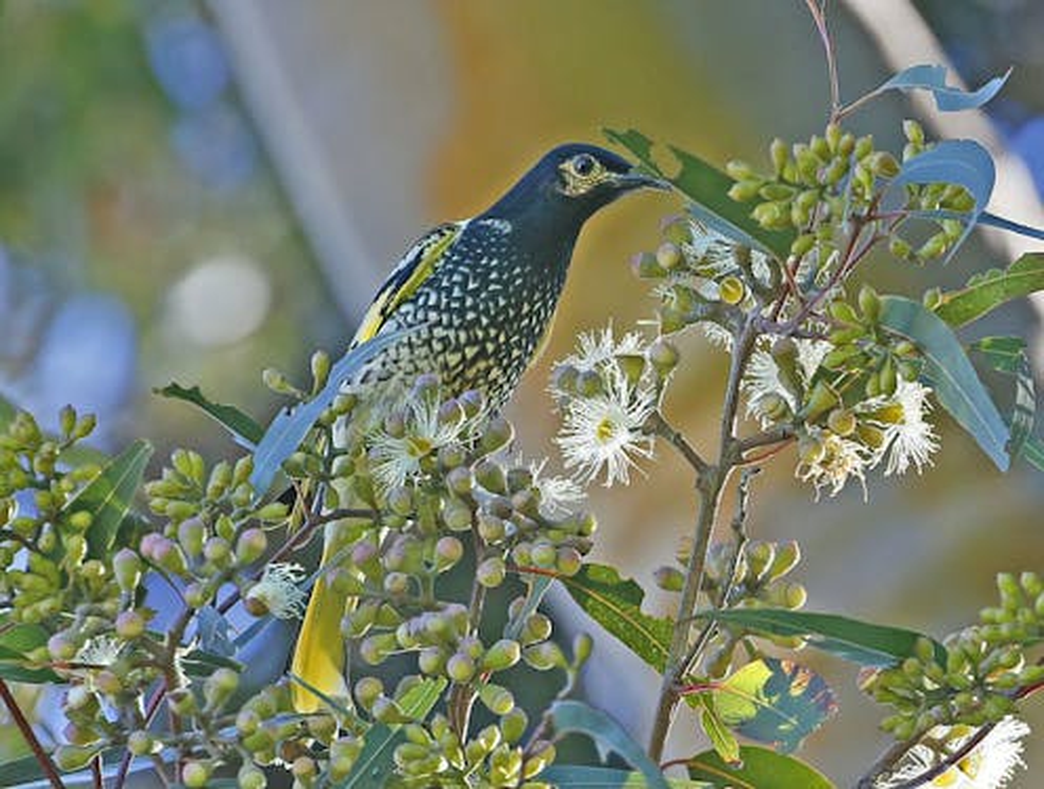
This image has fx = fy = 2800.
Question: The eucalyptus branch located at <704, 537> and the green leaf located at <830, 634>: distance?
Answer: roughly 6.1 cm

